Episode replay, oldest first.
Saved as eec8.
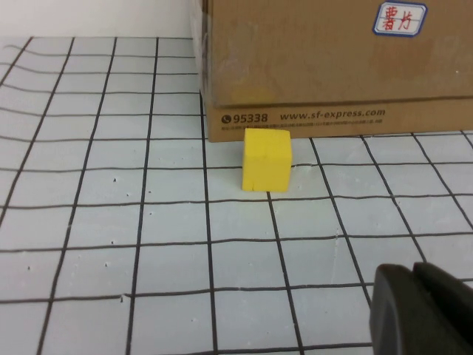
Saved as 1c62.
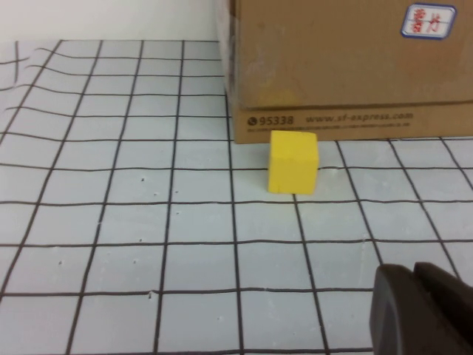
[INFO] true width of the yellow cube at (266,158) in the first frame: 37 mm
